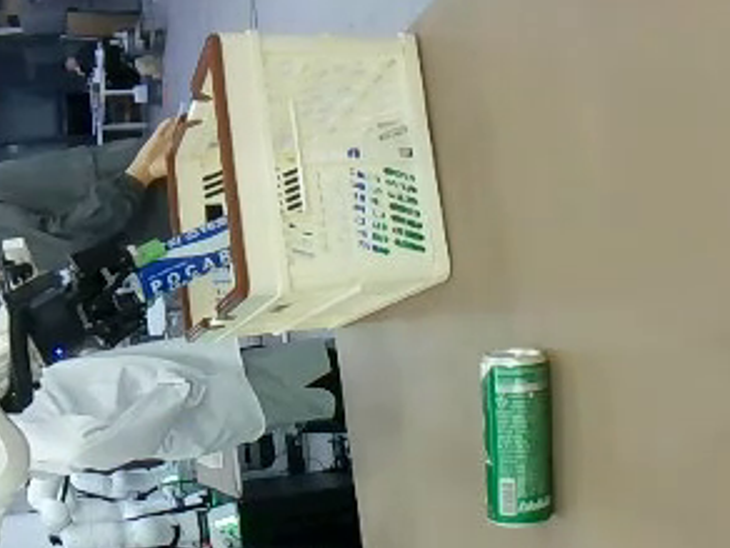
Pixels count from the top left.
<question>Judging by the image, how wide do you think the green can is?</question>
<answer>Approx. 2.0 inches.</answer>
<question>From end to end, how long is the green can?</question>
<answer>Approx. 5.3 inches.</answer>
